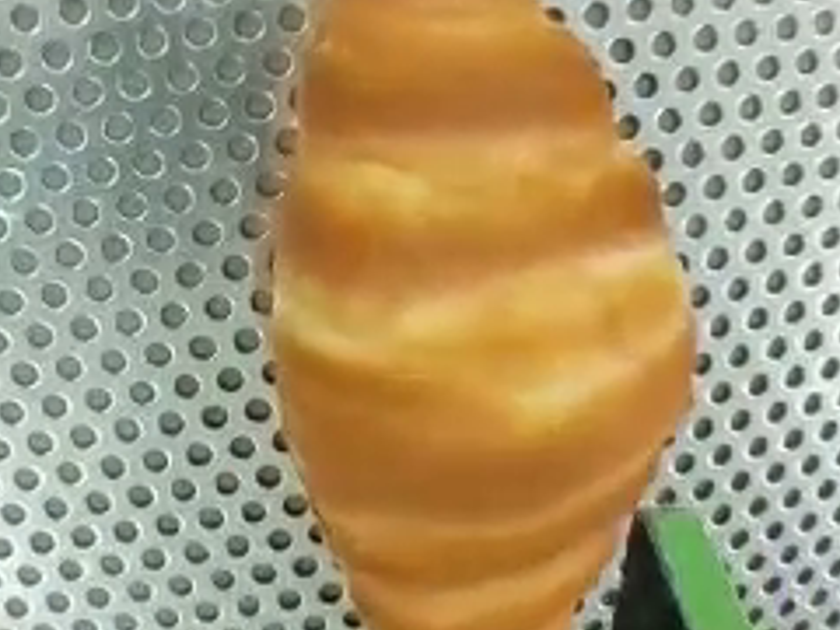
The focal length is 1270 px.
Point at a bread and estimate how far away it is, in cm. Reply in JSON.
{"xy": [477, 281], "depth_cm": 17.7}
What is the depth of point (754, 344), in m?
0.232
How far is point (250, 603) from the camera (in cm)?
24.0
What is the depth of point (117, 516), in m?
0.230
